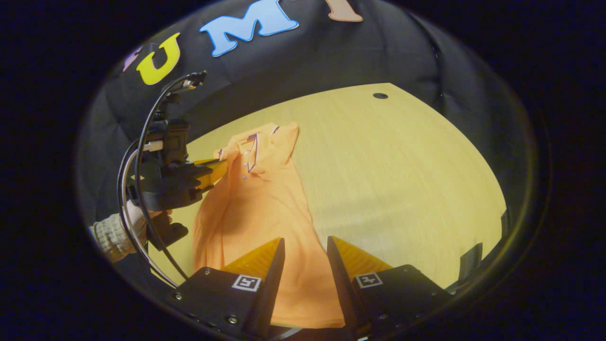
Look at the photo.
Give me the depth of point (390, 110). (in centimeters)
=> 34.4 centimeters
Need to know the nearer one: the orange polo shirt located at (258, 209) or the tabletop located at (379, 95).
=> the orange polo shirt
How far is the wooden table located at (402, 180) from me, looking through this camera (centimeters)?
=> 21.3 centimeters
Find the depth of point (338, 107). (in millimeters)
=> 418 millimeters
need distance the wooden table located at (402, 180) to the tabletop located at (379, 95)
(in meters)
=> 0.386 meters
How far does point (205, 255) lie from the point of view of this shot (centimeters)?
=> 20.3 centimeters
